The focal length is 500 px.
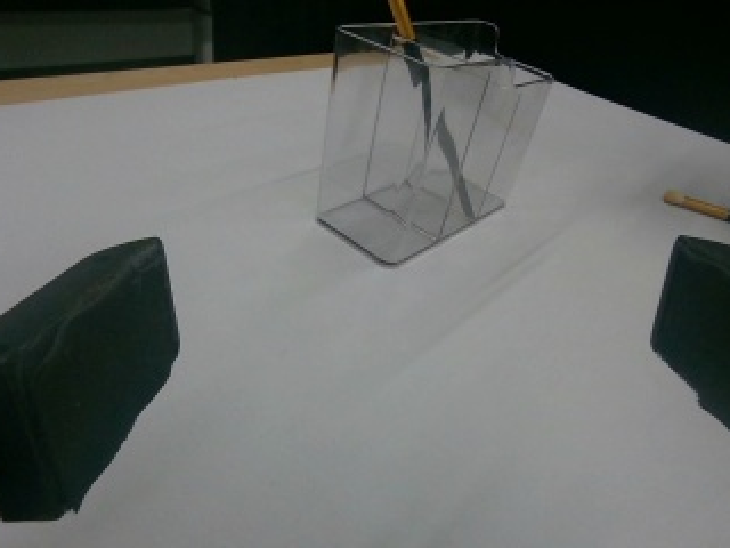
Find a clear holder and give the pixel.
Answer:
(427,138)

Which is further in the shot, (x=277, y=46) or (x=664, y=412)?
(x=277, y=46)

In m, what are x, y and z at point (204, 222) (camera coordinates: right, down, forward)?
(-0.084, -0.027, 0.263)

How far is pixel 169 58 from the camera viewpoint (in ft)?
5.474

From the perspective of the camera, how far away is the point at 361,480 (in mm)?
162

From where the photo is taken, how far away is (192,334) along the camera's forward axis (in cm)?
20.1

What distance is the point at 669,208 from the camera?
1.235ft

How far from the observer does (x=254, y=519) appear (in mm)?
147

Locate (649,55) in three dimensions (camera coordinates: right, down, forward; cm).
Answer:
(40.8, -31.3, 69.4)

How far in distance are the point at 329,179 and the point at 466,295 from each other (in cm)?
9.4

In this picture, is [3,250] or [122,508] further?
[3,250]

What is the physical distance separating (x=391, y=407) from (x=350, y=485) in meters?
0.036

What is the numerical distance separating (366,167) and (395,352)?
0.307 feet

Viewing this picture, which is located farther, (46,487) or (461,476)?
(461,476)

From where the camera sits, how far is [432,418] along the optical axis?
186mm

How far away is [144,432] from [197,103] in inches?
11.51

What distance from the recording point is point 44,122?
323 mm

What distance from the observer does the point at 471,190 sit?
0.278 metres
